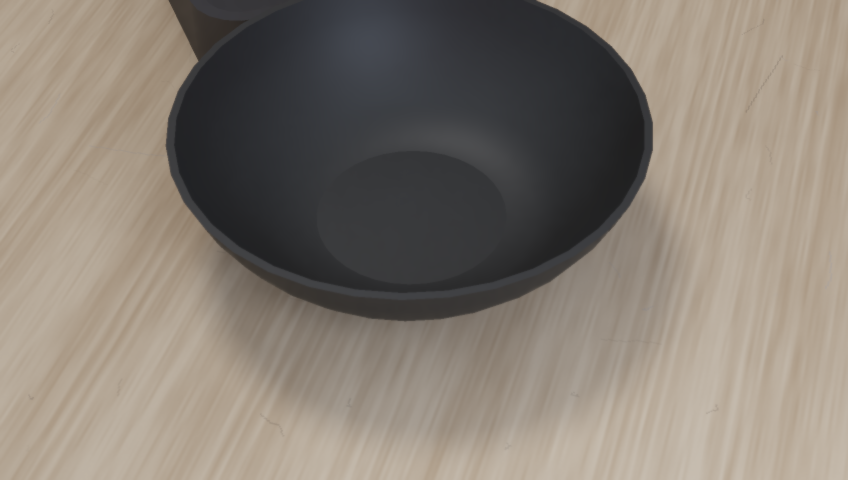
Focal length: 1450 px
How far do you reckon the surface at (637, 339) is from the bowl near (409, 150)? 12.7 cm.
How far away does the bowl near (409, 150) sit from the point where this was shot? 58.1 cm.
Guess how far the surface at (284, 247) is from the lens. 53.7 cm.
